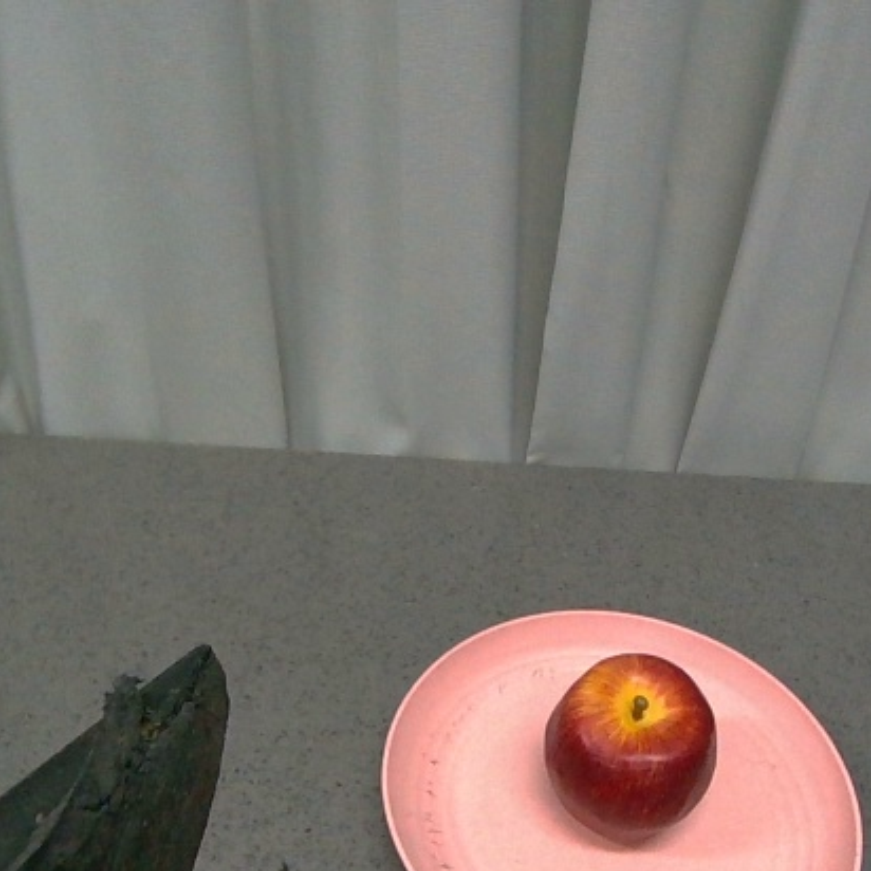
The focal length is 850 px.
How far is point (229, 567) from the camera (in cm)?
57.3
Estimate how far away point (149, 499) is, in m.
0.64
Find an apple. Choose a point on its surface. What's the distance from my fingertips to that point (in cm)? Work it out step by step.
Where the fingertips would meet: pixel (572, 673), depth ≈ 10.2 cm
Apple: pixel (631, 734), depth ≈ 37.1 cm
Ahead = object depth - fingertip depth = 37.1 - 10.2 = 26.9 cm
Right of the fingertips ≈ 5.3 cm
Down from the fingertips ≈ 7.6 cm
Straight-line distance = √(ahead² + right² + down²) = √(26.9² + 5.3² + 7.6²) = 28.5 cm
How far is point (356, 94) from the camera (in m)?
0.56
